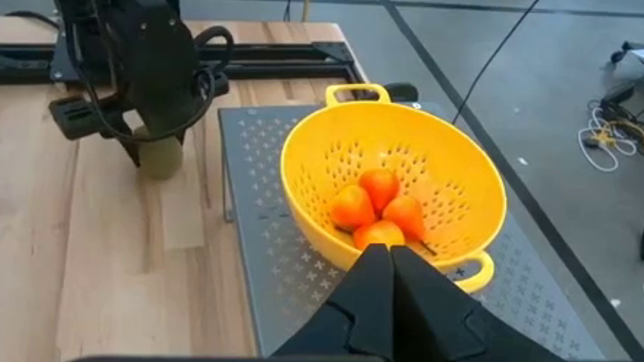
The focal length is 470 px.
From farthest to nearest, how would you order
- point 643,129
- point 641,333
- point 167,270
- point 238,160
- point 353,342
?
1. point 643,129
2. point 641,333
3. point 167,270
4. point 238,160
5. point 353,342

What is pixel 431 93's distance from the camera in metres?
2.393

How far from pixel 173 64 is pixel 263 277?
0.702 ft

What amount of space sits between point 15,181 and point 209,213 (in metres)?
0.218

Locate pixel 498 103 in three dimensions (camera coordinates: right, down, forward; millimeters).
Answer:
(919, -404, 2399)

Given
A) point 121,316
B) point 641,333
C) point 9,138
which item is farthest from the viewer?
point 641,333

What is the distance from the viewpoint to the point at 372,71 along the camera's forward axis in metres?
2.461

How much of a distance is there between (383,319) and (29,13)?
0.908 meters

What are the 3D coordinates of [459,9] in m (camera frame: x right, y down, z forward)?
(0.946, -1.183, 3.183)

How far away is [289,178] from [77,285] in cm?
28.9

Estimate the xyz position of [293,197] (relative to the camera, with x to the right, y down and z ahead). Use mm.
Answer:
(-16, 10, 284)

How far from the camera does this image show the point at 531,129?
2278 mm

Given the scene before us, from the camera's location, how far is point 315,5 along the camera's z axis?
9.538ft

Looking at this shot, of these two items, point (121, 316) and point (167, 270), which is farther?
point (167, 270)

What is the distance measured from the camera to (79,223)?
20.45 inches

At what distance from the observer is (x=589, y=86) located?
8.741 feet

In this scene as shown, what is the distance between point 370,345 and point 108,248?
19.65 inches

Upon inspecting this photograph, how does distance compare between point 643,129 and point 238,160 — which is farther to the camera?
point 643,129

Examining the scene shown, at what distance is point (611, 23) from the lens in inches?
133.27

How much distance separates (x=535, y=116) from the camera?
2358 millimetres

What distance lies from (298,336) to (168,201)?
0.521 m

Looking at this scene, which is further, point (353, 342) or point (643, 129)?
point (643, 129)

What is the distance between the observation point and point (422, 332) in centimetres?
7.1
